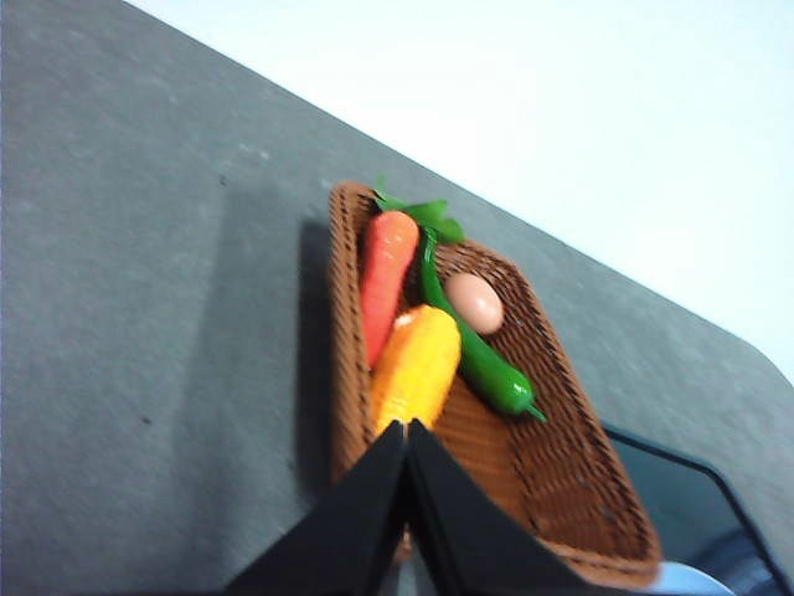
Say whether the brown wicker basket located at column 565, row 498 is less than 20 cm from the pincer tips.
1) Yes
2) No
2
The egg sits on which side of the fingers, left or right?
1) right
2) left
1
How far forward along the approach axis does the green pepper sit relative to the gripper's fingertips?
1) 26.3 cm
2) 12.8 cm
1
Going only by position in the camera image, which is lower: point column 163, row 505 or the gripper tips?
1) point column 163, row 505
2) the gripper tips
1
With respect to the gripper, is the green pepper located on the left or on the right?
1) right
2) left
1
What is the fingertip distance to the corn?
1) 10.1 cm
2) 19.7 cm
2
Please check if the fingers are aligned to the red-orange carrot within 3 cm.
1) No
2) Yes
1
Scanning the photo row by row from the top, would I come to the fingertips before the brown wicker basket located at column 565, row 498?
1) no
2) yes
2
